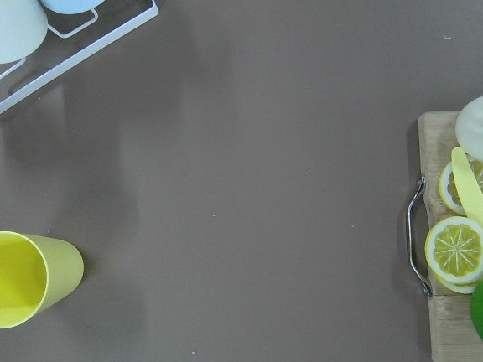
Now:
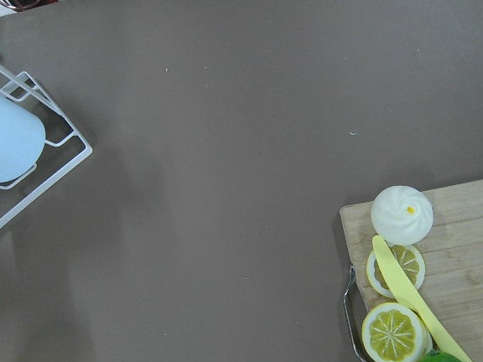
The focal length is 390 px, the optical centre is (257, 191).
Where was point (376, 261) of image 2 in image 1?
[452, 173]
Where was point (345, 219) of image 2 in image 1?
[424, 125]
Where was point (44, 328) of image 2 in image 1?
[89, 190]
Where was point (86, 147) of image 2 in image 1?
[153, 6]
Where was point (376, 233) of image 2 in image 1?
[458, 144]
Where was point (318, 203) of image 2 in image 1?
[396, 106]
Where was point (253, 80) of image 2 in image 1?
out of view
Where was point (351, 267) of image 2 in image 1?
[422, 178]
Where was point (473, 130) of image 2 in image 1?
out of view
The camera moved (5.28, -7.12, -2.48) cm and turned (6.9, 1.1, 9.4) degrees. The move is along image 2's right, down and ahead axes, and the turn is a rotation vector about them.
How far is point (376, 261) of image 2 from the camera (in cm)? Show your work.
Match in image 1: (452, 173)
Lens distortion: small
Corrected for the turn = (452, 173) rotated by (-6.9, -1.1, -9.4) degrees = (441, 189)
Parallax in y = 189 − 261 = -72 px
Pixels from centre = 189 − 191 = -2 px
Depth = (focal length × move down − pixels from centre × move ahead) ÷ parallax = (390 × (-7.12) − (-2) × (-2.48)) ÷ (-72) = (-2776.8 − 4.96) ÷ (-72) = -2781.76 ÷ (-72) = 38.6 cm
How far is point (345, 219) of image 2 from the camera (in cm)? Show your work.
Match in image 1: (424, 125)
Lens distortion: small
Corrected for the turn = (424, 125) rotated by (-6.9, -1.1, -9.4) degrees = (404, 148)
Parallax in y = 148 − 219 = -71 px
Pixels from centre = 148 − 191 = -43 px
Depth = (focal length × move down − pixels from centre × move ahead) ÷ parallax = (390 × (-7.12) − (-43) × (-2.48)) ÷ (-71) = (-2776.8 − 106.64) ÷ (-71) = -2883.44 ÷ (-71) = 40.6 cm
